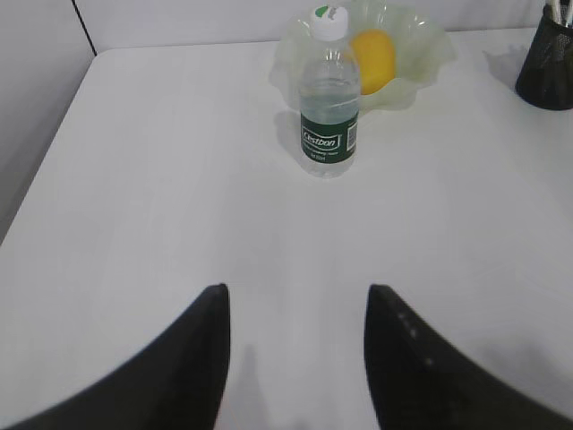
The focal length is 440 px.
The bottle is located 30.9 centimeters from the end effector's fingertips.
